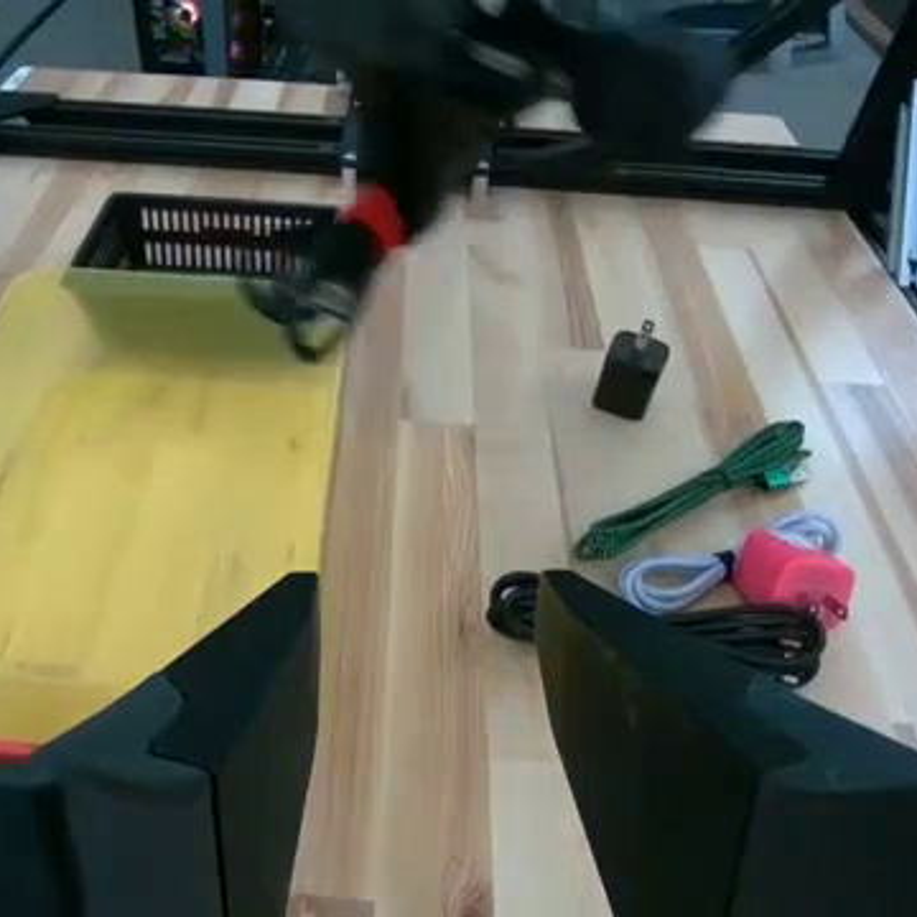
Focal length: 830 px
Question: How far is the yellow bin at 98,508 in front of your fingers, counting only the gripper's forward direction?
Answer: 29.6 centimeters

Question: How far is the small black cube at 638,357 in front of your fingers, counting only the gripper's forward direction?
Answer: 36.3 centimeters

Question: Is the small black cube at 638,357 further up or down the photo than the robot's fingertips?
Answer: up

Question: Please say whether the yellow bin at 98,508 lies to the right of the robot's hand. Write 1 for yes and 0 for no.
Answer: 0

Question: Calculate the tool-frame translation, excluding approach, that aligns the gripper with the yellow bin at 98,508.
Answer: 14.8 centimeters to the left, then 11.0 centimeters down

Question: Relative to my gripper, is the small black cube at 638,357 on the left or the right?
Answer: right

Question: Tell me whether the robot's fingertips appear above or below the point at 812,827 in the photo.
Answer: above

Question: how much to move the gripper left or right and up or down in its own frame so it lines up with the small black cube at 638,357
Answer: 14.4 centimeters to the right, then 4.6 centimeters down

